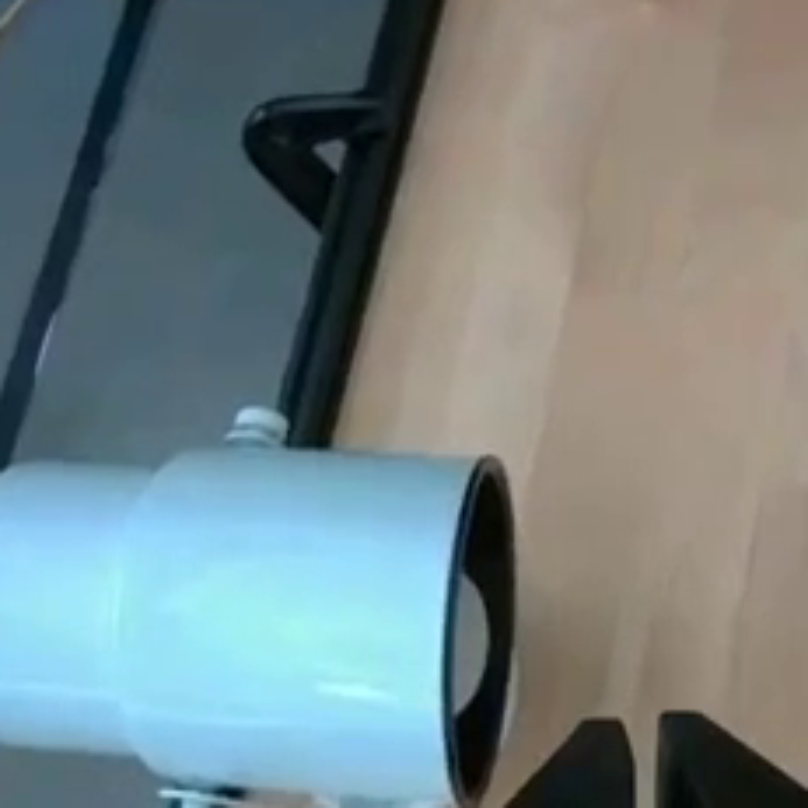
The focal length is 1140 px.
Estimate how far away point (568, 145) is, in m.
0.501
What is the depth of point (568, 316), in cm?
47.3
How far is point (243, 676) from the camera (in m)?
0.303
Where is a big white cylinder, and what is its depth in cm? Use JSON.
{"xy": [239, 641], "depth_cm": 30.2}
